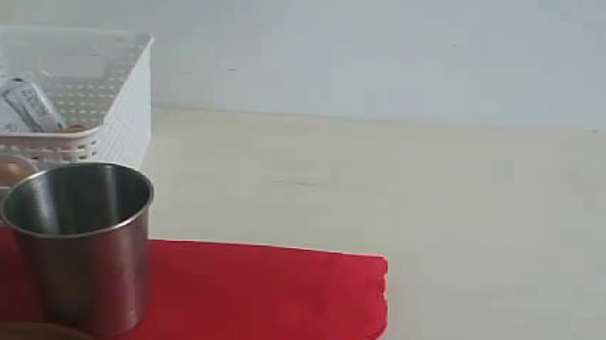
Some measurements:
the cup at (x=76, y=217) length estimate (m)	0.09
